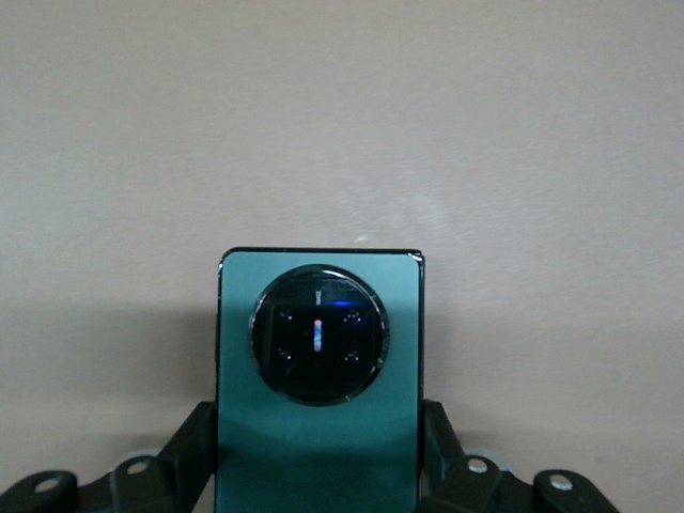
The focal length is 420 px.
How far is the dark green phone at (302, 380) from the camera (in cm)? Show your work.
Real span ≈ 6.7 cm
Edges: (217, 379), (421, 383)
Span in the image = √((421 − 217)² + (383 − 379)²) = 204 px
Depth = focal length × real span / span in the image = 420 × 6.7 / 204 = 13.8 cm
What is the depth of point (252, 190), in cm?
15.3
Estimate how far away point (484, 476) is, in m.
0.105
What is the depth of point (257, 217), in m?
0.153
